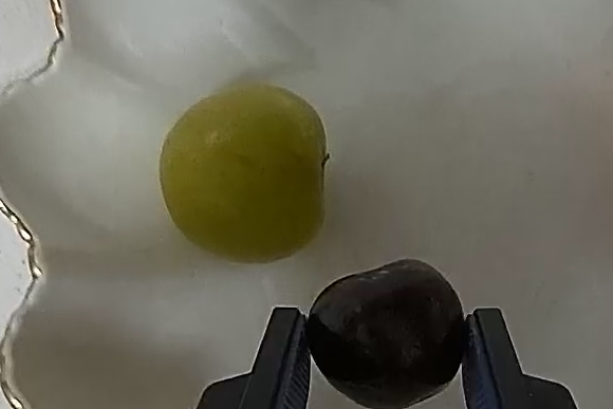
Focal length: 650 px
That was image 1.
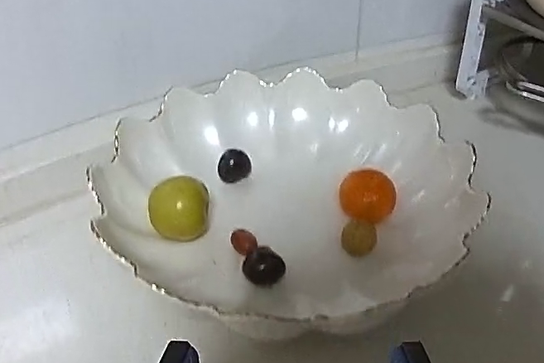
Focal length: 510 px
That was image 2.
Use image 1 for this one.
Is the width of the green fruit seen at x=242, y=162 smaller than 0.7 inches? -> no
